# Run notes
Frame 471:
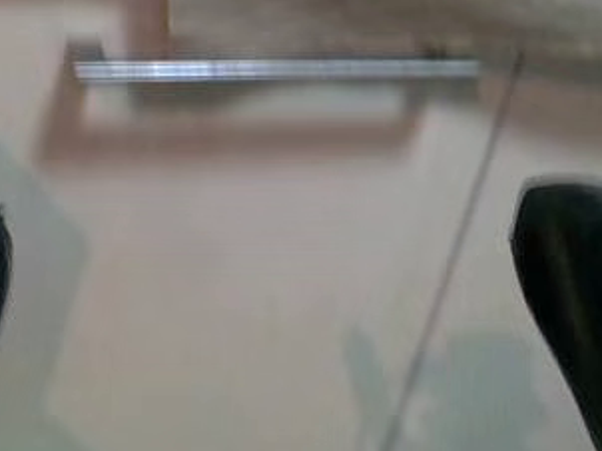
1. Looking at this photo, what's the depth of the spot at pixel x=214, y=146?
0.448 m.
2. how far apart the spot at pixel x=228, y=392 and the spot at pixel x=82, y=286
0.152 m.
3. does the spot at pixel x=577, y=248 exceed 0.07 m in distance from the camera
Yes.
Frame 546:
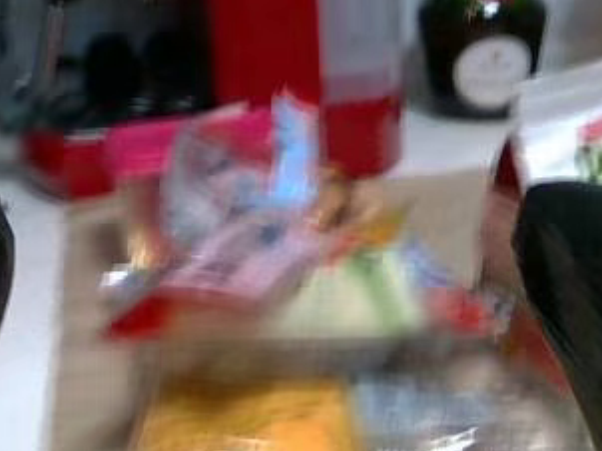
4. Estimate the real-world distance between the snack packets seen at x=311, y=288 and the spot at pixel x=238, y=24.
0.297 m.
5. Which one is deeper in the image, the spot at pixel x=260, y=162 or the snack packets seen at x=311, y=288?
The spot at pixel x=260, y=162.
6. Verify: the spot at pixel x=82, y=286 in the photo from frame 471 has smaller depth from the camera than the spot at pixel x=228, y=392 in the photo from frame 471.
Yes.
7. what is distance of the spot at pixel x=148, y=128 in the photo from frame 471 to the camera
0.425 m.
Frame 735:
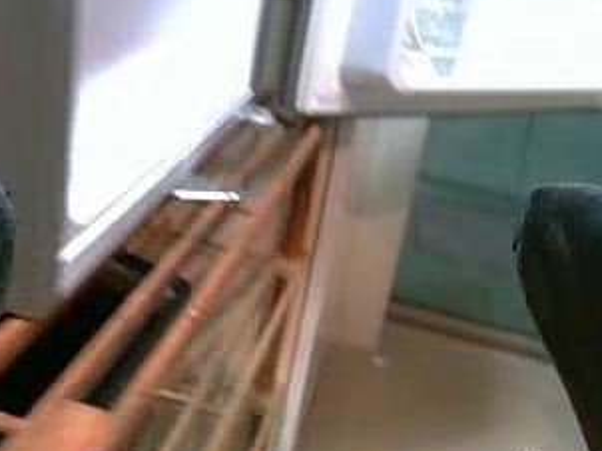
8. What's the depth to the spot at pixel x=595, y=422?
0.093 m.
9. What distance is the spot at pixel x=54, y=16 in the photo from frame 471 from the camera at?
0.368 m.
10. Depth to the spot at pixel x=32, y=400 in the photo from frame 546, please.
0.289 m.
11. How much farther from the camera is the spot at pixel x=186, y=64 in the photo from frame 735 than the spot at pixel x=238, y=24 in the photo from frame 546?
0.250 m.
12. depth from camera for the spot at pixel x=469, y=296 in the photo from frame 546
0.248 m.
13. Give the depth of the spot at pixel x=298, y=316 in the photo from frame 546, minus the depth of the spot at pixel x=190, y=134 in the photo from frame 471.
-0.216 m.
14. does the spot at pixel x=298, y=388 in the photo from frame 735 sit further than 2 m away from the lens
No.
